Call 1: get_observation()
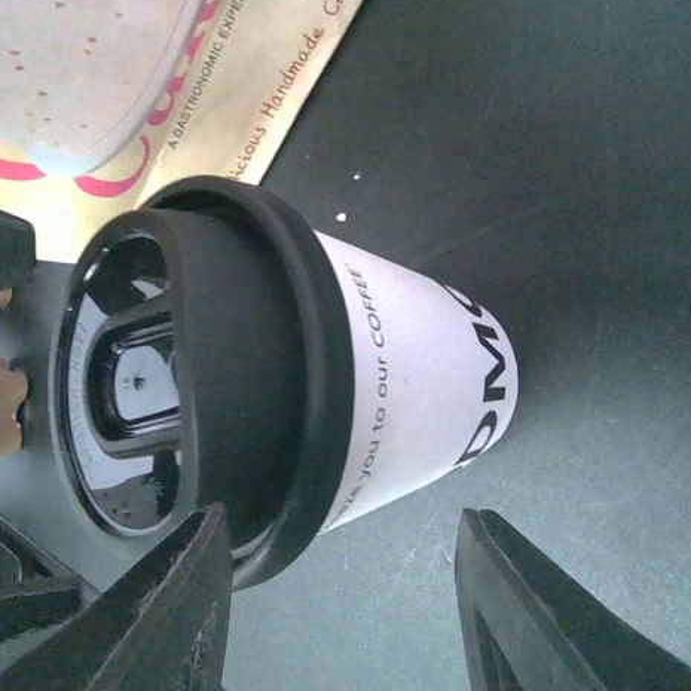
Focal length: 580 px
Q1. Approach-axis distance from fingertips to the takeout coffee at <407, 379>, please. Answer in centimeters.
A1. 3.7 centimeters from the fingertips.

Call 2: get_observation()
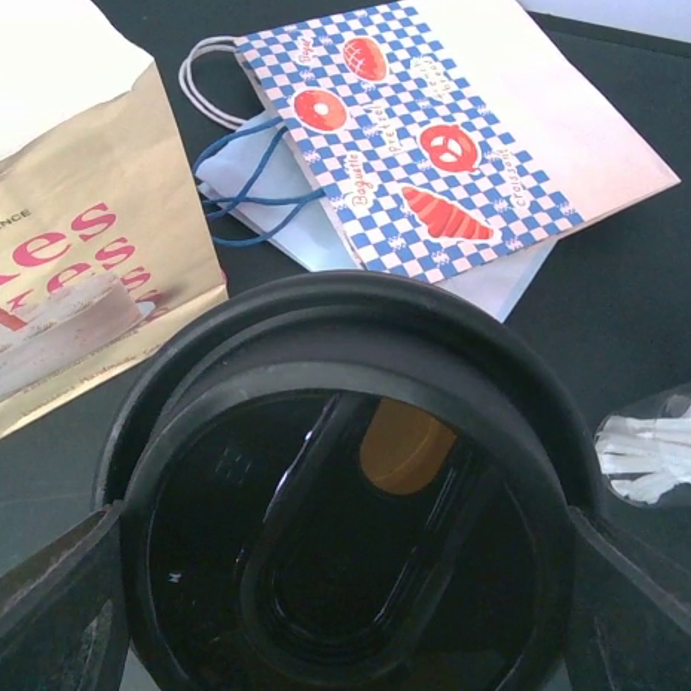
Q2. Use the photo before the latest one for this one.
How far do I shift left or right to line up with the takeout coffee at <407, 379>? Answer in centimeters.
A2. Approximately 1.4 centimeters to the right.

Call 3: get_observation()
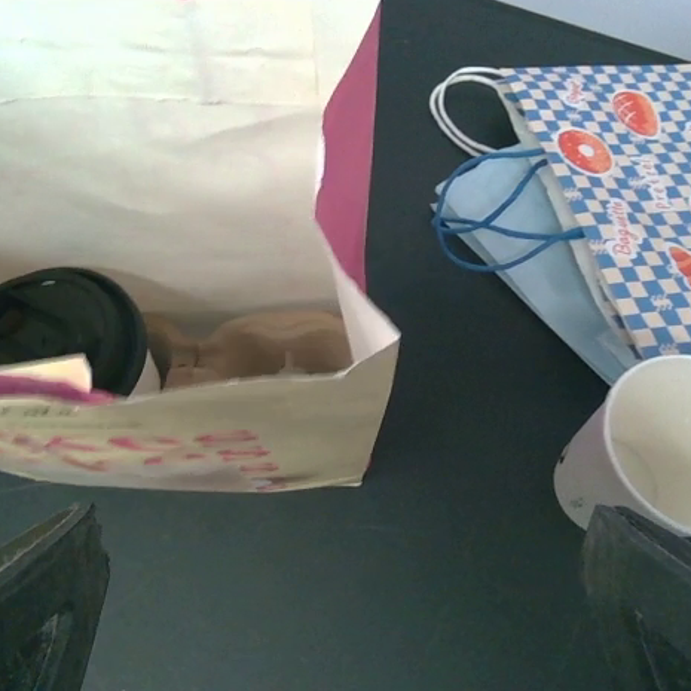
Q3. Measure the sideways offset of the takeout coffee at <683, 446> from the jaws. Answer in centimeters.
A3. Should be 19.4 centimeters to the right.

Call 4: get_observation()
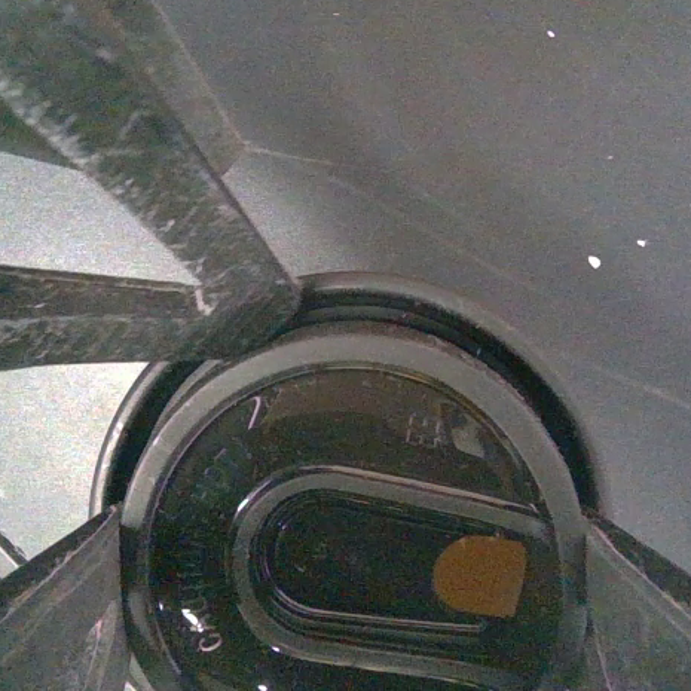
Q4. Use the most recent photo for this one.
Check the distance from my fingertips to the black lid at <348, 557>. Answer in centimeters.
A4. 0.7 centimeters away.

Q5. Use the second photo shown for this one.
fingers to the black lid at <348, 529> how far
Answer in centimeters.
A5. It measures 0.4 centimeters.

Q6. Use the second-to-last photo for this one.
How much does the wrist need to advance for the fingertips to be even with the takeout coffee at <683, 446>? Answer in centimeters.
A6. 19.6 centimeters or so.

